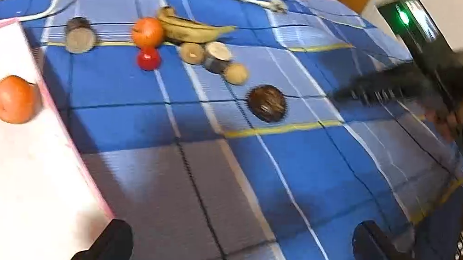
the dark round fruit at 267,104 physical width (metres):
0.04
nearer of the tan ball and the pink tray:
pink tray
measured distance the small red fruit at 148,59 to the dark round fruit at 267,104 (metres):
0.14
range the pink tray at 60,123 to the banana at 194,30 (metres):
0.19
